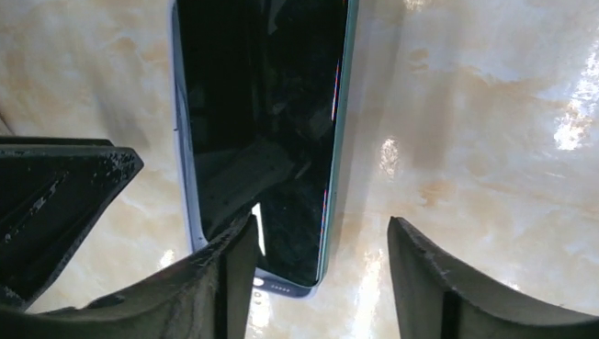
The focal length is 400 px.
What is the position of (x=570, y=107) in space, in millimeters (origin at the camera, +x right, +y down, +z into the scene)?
(98, -23, 135)

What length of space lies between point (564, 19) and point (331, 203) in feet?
0.362

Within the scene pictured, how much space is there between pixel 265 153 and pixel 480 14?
0.315 ft

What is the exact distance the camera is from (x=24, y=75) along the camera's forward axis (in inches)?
8.94

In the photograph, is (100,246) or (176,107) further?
(100,246)

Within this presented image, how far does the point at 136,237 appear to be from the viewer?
0.845 feet

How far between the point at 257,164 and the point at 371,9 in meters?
0.077

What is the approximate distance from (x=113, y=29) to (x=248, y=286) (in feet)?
0.457

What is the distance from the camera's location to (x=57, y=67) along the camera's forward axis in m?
0.216

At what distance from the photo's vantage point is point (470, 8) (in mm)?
133

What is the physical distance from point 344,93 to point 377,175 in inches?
1.62

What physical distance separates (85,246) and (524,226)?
0.270 metres

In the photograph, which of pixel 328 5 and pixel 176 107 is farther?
pixel 176 107

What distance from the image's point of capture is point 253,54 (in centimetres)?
14.7

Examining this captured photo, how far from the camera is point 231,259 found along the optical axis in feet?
0.350

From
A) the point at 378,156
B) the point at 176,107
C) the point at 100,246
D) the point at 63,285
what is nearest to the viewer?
the point at 378,156

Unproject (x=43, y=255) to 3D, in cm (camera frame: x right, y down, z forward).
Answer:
(-10.5, 3.5, 17.1)

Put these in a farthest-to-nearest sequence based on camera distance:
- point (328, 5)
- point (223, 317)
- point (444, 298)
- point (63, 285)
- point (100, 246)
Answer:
point (63, 285) > point (100, 246) > point (328, 5) > point (223, 317) > point (444, 298)

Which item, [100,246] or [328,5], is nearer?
[328,5]

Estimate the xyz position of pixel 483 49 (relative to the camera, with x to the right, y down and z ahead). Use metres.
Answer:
(0.066, -0.043, 0.137)

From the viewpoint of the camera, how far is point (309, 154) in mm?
158

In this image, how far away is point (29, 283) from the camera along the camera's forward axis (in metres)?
0.163

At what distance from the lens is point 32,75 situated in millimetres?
225
